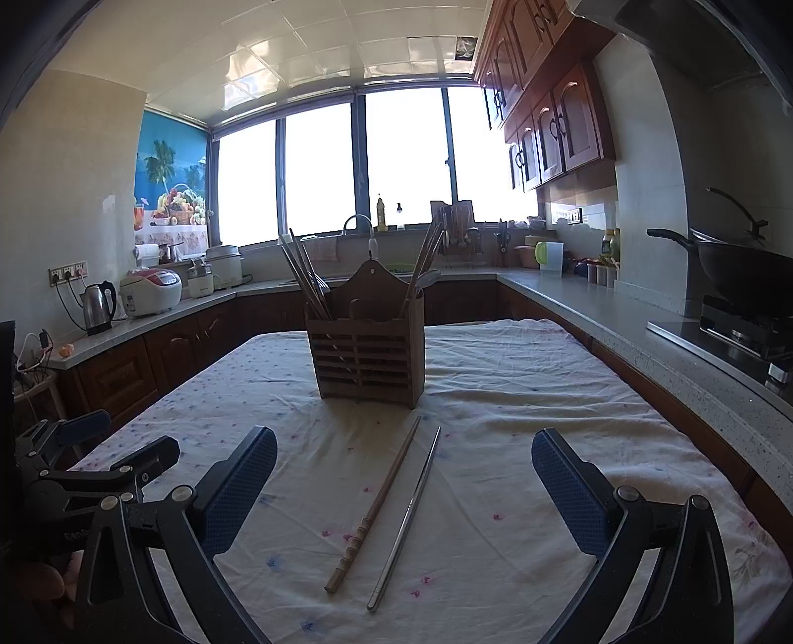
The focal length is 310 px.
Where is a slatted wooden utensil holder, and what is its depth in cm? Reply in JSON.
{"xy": [367, 354], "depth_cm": 38.2}
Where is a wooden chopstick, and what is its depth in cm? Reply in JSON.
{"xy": [351, 553], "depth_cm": 17.8}
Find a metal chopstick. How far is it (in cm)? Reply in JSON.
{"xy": [378, 591], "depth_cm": 14.6}
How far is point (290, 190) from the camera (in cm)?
207.7
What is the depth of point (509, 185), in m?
1.80
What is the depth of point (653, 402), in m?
0.32
